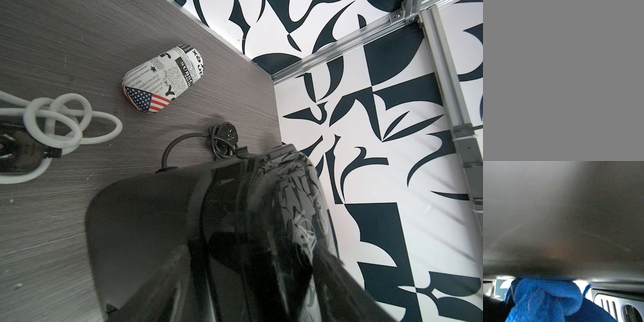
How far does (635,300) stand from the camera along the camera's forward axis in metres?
0.11

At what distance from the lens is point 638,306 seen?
0.354ft

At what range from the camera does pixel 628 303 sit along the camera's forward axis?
11.6cm

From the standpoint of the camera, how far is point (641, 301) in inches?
4.22
